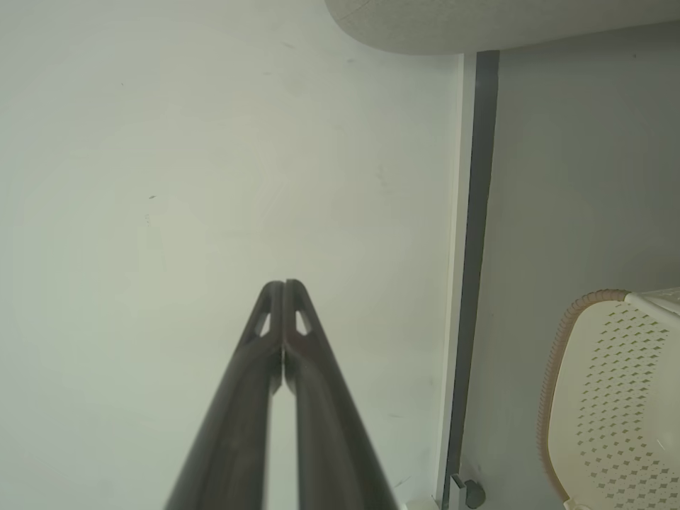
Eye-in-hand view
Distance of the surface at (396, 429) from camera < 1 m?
yes

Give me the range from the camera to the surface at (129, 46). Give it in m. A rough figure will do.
Its depth is about 0.42 m.

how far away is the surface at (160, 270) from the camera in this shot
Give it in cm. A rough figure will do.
56 cm.

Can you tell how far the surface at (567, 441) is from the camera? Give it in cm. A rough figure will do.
That's 47 cm.

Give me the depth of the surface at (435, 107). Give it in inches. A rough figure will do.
Close to 23 in.

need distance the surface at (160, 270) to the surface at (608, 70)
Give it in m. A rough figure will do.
Around 0.69 m.

